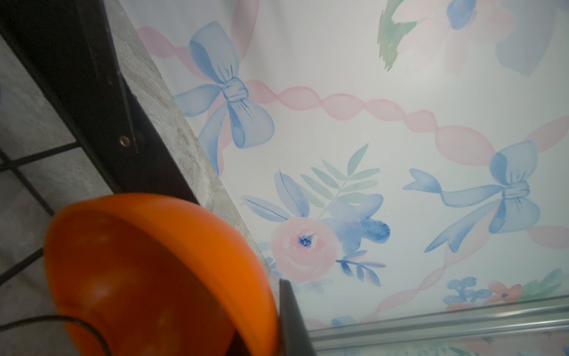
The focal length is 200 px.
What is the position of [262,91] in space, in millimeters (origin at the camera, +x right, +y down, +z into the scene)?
(-30, -102, 252)

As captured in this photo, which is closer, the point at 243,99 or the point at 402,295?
the point at 243,99

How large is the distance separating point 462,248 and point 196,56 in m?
0.48

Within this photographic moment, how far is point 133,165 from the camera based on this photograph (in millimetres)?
110

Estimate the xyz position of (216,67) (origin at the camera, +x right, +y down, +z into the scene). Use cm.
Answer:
(-8.3, -12.7, 23.9)

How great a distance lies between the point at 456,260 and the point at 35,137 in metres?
0.53

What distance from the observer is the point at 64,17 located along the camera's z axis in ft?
0.27

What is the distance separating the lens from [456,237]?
1.132 feet

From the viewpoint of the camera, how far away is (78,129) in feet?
0.34

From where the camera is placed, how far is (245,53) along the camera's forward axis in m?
0.23

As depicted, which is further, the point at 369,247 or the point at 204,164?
the point at 369,247

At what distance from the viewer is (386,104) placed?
0.852 ft

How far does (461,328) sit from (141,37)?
0.67 meters

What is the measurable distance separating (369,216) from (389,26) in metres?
0.24

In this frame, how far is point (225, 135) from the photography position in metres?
0.28

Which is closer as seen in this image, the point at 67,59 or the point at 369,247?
the point at 67,59

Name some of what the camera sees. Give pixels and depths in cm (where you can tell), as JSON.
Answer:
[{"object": "glossy orange round bowl", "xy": [147, 278]}, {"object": "silver aluminium rail", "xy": [433, 321], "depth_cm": 41.3}]

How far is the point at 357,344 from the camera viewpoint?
43.3 centimetres
